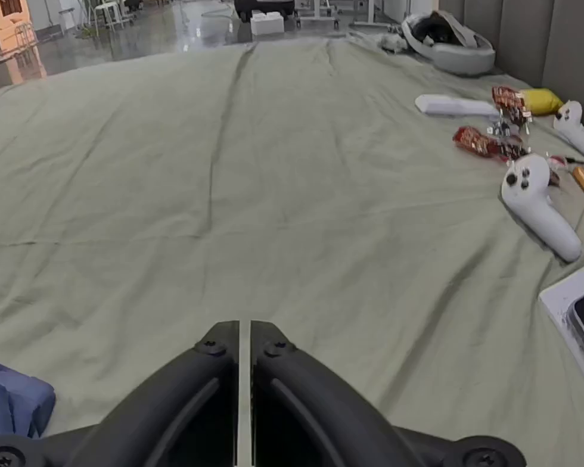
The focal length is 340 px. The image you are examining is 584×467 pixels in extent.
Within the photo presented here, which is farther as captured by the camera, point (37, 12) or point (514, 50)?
point (37, 12)

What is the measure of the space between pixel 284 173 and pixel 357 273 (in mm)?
161

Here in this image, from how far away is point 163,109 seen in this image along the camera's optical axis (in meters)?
0.537

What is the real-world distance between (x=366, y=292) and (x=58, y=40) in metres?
6.457

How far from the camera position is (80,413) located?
0.615 feet

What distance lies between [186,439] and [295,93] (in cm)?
57.9

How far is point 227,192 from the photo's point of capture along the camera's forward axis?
36.6cm

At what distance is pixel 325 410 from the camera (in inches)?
2.75

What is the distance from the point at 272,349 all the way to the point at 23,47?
720.7 centimetres

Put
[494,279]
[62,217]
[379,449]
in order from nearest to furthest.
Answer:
[379,449] → [494,279] → [62,217]

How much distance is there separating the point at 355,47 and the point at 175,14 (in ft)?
16.193

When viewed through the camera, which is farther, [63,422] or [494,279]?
[494,279]

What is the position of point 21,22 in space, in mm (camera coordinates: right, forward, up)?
(-5290, 4296, 4067)

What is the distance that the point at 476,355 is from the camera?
9.01 inches

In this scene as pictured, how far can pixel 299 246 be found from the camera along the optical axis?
31.1cm

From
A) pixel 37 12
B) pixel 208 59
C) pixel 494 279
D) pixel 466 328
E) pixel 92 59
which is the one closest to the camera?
pixel 466 328

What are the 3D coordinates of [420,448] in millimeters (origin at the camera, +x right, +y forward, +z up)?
(29, 64, -48)

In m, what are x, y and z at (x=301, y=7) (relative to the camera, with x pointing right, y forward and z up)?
(0.196, 3.599, 2.789)

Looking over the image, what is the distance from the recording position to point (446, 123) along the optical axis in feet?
1.578

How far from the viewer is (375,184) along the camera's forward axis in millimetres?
376

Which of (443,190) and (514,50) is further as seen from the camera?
(514,50)

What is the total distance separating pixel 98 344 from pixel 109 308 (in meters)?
0.036

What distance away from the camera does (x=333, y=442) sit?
6.2 centimetres
